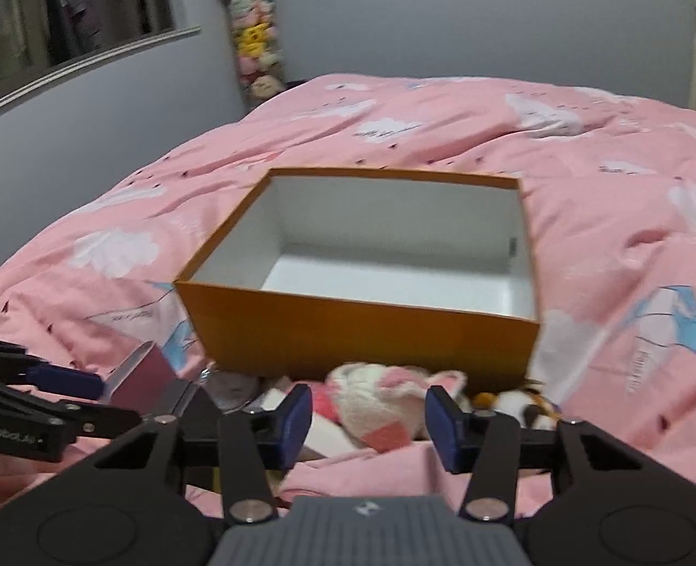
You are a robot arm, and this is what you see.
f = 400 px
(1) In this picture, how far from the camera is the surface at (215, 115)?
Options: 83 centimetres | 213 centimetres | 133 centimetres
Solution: 213 centimetres
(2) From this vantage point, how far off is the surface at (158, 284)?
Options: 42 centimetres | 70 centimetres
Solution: 42 centimetres
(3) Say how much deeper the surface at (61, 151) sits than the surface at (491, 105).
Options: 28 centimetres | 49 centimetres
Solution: 49 centimetres
